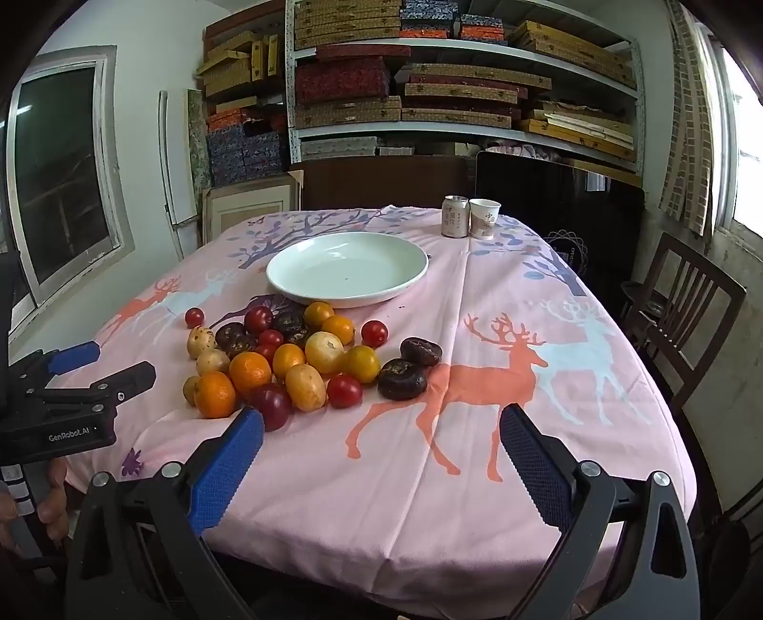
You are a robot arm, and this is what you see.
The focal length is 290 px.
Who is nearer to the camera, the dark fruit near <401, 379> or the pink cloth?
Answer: pink cloth
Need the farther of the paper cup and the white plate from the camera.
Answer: paper cup
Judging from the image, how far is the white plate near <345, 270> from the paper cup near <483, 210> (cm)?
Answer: 33.7
